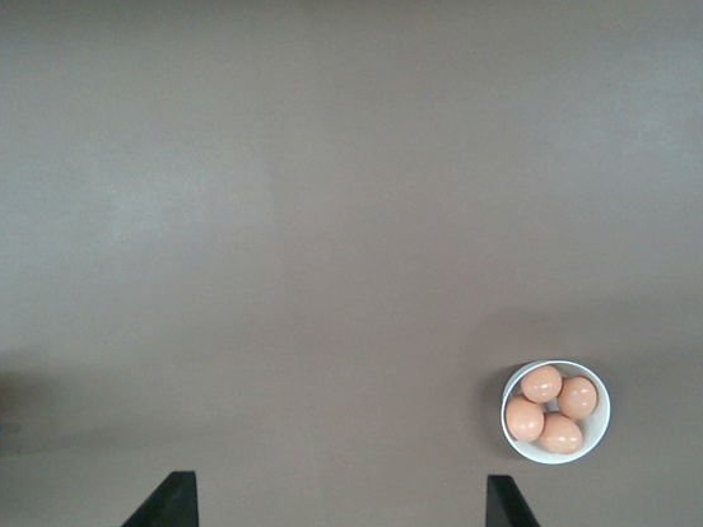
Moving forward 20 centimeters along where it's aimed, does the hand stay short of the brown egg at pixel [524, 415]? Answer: yep
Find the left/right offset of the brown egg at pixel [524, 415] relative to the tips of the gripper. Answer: 6.7 inches to the right
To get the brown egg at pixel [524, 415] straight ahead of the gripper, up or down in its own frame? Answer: down
